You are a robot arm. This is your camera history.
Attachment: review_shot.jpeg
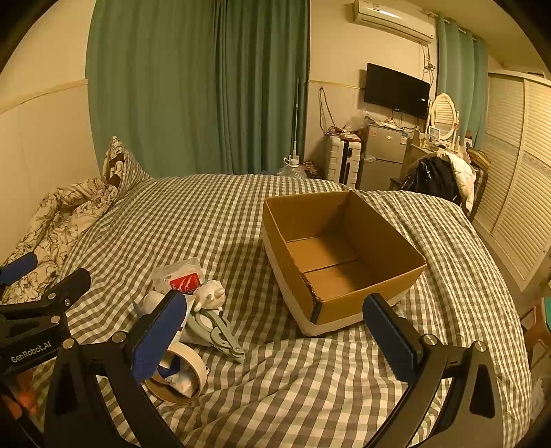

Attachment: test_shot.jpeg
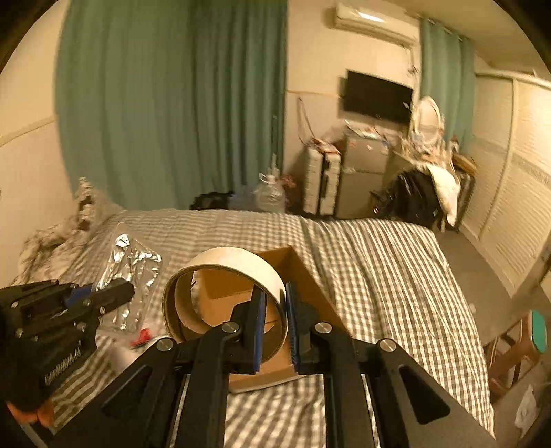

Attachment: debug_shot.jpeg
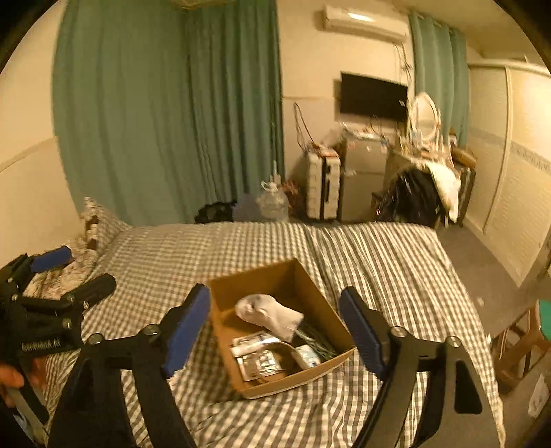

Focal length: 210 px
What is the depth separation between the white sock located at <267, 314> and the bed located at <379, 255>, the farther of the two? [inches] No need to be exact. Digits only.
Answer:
7
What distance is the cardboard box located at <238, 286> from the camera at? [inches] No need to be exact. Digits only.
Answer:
16
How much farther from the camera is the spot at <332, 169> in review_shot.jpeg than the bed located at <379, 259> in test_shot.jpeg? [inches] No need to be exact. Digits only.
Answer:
48
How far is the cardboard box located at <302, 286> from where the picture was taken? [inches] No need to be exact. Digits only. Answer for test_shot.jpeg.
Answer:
15
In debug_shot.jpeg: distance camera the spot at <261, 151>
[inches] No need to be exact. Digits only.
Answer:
83
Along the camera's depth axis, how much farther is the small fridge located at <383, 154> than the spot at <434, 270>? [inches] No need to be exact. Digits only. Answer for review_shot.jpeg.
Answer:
50
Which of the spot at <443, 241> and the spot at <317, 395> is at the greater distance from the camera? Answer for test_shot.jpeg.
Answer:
spot at <443, 241>
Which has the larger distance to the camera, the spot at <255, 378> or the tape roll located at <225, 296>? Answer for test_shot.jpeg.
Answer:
tape roll located at <225, 296>
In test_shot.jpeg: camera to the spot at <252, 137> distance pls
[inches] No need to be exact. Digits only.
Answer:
80
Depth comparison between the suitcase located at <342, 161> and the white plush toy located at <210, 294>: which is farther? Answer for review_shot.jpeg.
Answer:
suitcase
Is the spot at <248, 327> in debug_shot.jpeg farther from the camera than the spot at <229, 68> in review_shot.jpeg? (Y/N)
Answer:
N.
